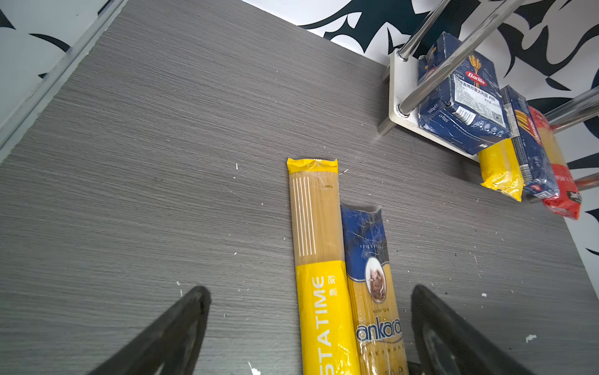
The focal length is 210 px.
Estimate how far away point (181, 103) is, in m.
0.33
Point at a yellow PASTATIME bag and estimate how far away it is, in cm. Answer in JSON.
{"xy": [329, 353], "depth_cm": 23.7}
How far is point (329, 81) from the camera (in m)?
0.47
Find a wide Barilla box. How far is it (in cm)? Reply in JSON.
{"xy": [541, 186], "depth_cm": 41.5}
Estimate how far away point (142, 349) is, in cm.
6.5
